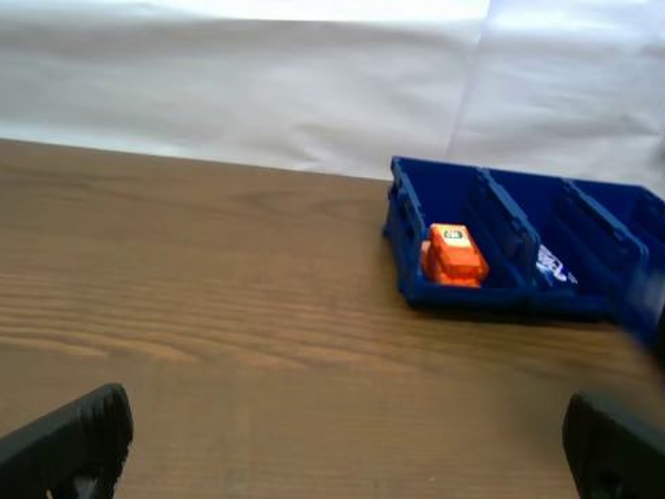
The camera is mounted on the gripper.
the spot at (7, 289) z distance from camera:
35 centimeters.
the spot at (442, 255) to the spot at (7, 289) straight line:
35 centimeters.
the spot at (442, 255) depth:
38 centimeters.
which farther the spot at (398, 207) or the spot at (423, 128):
The spot at (423, 128).
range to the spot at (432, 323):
38 centimeters.
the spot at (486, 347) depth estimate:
36 centimeters.
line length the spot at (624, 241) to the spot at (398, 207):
20 centimeters.
